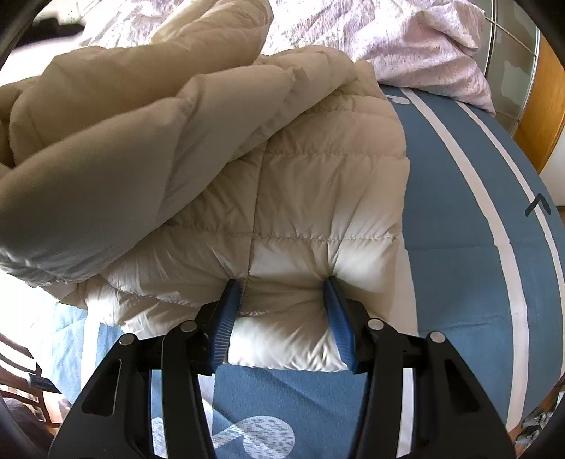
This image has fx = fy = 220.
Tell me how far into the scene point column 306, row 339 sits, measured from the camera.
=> Approx. 98 millimetres
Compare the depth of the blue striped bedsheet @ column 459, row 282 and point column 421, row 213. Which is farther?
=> Point column 421, row 213
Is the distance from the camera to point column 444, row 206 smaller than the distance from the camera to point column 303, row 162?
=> No
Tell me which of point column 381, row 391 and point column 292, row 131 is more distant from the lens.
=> Point column 292, row 131
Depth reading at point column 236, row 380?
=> Approx. 111 millimetres
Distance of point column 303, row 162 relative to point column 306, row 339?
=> Approx. 86 millimetres
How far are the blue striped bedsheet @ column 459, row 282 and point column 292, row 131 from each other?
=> Approx. 161 millimetres
